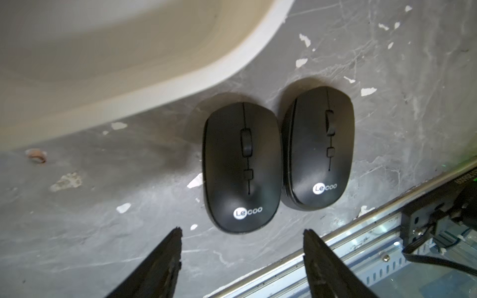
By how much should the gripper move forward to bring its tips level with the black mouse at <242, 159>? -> 1.2in along the approach axis.
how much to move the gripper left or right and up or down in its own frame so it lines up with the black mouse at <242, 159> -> Go 0.1in right and 1.2in up.
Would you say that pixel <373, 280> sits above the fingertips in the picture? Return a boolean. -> False.
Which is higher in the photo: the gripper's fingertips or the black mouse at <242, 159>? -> In the photo, the black mouse at <242, 159> appears higher than the gripper's fingertips.
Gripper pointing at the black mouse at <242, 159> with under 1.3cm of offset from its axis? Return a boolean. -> False
